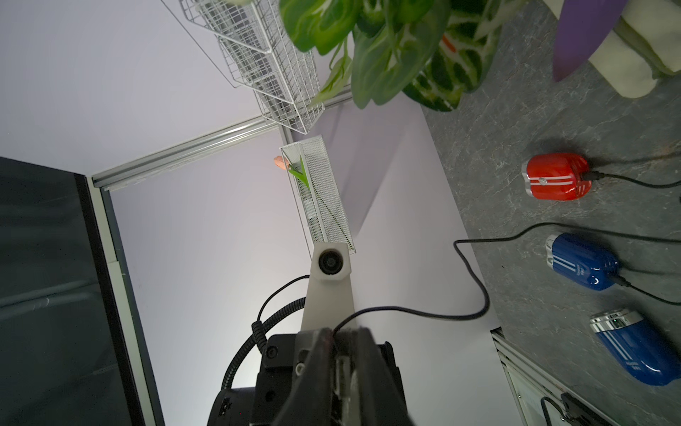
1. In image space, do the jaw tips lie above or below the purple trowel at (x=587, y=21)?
below
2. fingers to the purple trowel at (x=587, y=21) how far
~0.336 m
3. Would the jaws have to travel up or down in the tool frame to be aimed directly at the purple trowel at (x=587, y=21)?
up
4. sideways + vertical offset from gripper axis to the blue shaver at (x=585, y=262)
right 0.289 m; down 0.095 m
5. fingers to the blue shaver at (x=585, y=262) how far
~0.347 m
